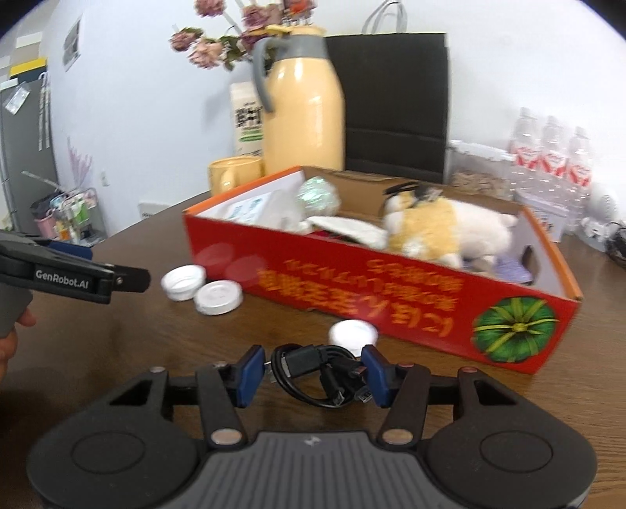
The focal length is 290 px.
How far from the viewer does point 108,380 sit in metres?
0.17

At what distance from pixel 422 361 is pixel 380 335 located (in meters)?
0.04

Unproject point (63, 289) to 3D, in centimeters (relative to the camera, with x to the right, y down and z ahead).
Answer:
(-15.1, 0.4, 12.7)

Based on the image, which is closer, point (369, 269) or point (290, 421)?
point (290, 421)

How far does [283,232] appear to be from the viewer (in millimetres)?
201

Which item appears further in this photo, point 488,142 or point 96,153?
point 96,153

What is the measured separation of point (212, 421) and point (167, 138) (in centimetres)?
111.8

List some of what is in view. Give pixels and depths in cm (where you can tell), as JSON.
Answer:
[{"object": "coiled black cable", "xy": [313, 372]}, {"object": "red box", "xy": [391, 290], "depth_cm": 18.6}, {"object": "plush toy", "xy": [442, 231], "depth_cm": 18.5}, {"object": "smaller white cap", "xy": [353, 333], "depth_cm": 20.1}]

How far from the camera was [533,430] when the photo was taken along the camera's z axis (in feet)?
0.15

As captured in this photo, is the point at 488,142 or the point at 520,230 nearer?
the point at 520,230

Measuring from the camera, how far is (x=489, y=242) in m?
0.21

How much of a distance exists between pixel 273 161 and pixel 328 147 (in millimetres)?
92

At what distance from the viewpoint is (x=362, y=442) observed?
0.05 meters

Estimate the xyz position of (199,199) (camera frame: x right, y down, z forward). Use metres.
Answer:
(-0.230, -0.169, 0.538)

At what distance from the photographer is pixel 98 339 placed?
0.20 metres

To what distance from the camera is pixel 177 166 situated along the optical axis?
918 millimetres

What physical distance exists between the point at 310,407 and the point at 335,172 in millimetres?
329

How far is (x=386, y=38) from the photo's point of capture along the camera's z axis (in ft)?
1.22
